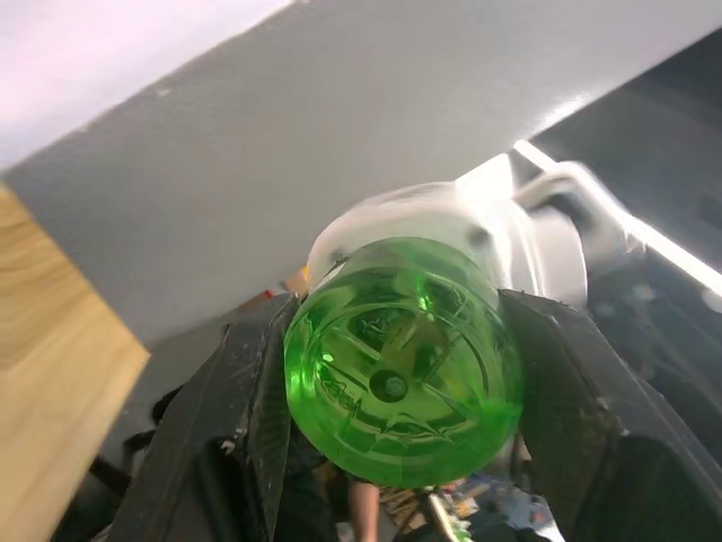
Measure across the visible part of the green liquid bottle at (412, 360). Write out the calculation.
Actual span ~ 4.2 cm
Edges: (289, 402), (505, 329)
Apparent span = sqrt((505 - 289)**2 + (402 - 329)**2) = 228 px
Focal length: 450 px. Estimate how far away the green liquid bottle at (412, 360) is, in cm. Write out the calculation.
Depth = focal length * actual span / apparent span = 450 * 4.2 / 228 = 8.3 cm
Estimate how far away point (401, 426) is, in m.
0.083
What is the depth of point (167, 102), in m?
0.628
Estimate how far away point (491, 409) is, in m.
0.080
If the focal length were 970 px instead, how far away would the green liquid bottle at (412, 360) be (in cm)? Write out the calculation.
Depth = focal length * actual span / apparent span = 970 * 4.2 / 228 = 17.9 cm
